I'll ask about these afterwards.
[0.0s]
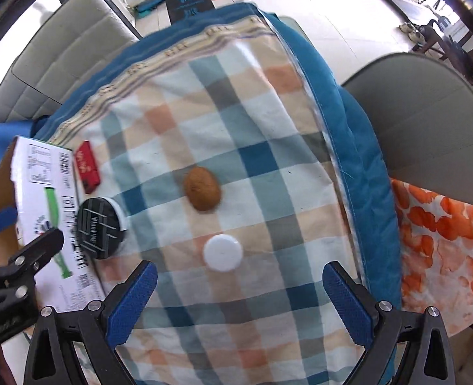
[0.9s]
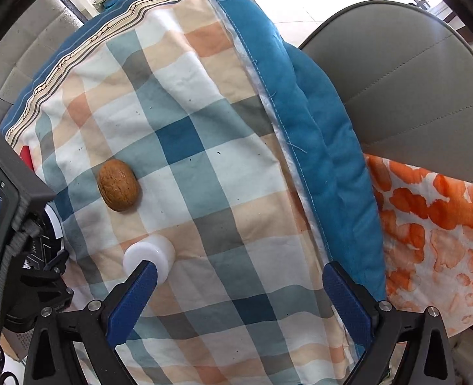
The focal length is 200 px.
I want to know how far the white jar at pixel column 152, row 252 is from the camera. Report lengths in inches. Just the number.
4.4
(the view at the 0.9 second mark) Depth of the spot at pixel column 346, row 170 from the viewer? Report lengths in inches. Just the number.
6.0
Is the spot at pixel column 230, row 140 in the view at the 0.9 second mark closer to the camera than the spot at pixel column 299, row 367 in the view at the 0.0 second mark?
Yes
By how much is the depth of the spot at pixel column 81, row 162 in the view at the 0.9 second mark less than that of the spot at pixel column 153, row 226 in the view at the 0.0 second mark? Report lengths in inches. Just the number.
2.3
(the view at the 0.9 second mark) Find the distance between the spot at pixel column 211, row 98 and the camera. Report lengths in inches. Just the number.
4.8
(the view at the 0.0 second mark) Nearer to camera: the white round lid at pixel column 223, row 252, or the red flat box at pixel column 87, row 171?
white round lid
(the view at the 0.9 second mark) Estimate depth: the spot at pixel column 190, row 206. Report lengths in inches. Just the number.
5.5
